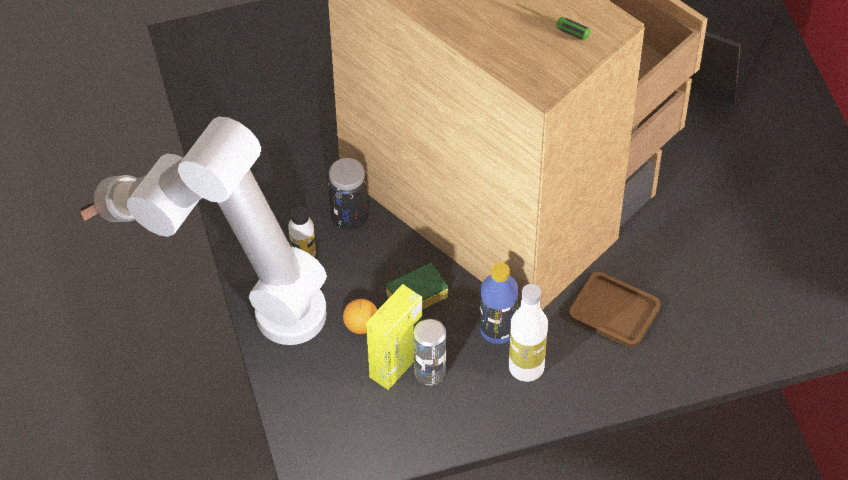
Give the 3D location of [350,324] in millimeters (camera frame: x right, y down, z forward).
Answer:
(-125, 143, 3455)

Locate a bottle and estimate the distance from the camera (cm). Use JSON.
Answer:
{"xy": [528, 337], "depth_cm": 331.9}

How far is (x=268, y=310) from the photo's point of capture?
3422 mm

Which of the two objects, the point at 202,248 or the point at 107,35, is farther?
the point at 107,35

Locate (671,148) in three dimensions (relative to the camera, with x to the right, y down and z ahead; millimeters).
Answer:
(450, -166, 3709)

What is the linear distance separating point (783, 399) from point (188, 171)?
5.863 feet

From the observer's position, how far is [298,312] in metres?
3.396

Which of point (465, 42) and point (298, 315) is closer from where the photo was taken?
point (465, 42)

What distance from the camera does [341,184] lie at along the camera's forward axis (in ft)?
11.490

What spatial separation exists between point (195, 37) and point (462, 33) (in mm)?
896

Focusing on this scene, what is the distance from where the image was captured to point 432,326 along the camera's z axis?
3339 millimetres

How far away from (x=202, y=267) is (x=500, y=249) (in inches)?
55.91

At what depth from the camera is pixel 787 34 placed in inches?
151.96

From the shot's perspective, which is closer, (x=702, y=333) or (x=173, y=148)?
(x=702, y=333)

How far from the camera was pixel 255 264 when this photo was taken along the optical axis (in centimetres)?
335.2

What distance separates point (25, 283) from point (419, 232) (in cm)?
139.9

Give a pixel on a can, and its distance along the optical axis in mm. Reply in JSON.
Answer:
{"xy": [430, 352], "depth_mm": 3338}

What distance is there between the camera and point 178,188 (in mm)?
3258

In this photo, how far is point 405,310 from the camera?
330.7 cm
